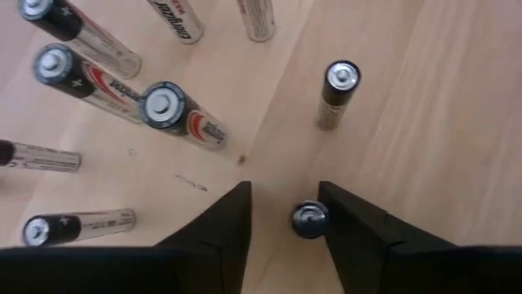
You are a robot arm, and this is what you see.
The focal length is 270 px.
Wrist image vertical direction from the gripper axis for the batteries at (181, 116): Up
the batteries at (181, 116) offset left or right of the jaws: Left: 0.033 meters
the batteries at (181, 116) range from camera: 0.075 meters
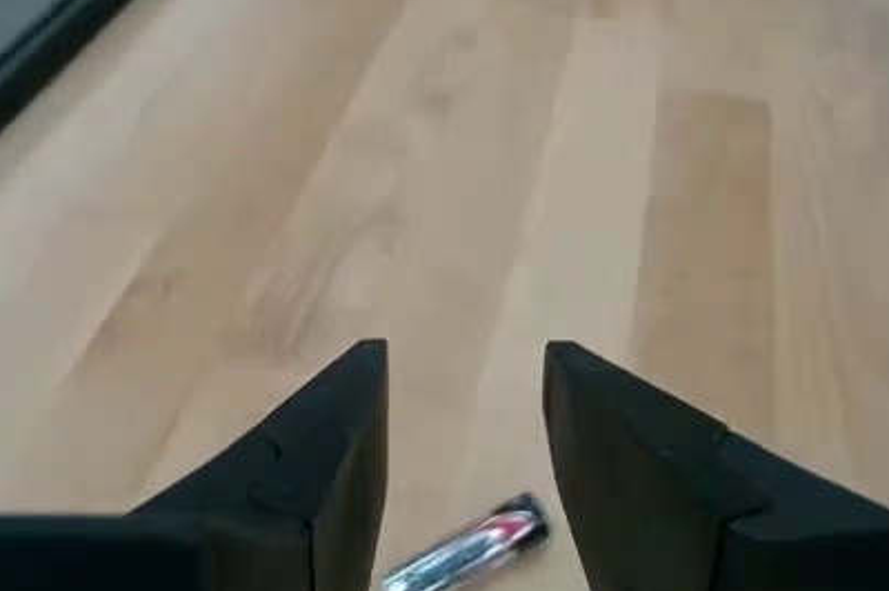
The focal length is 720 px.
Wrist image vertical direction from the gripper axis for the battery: Down
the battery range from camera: 0.203 meters
